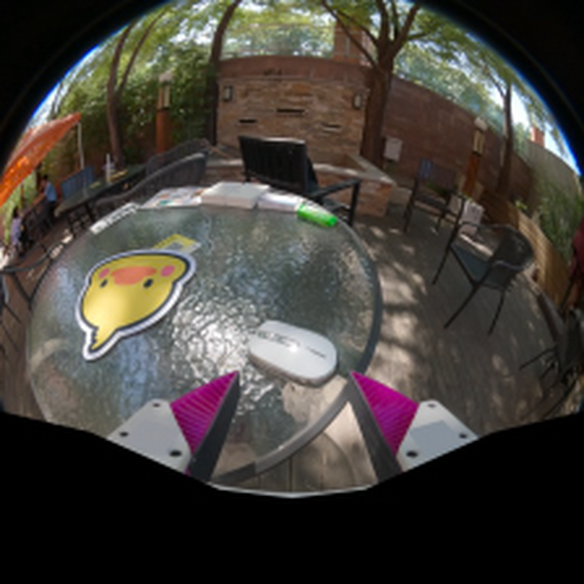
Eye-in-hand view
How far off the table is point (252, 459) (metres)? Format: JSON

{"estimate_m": 0.000}

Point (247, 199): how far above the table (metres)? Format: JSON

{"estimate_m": 0.024}

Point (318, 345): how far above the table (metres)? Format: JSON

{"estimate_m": 0.019}

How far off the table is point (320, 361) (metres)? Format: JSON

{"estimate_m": 0.016}

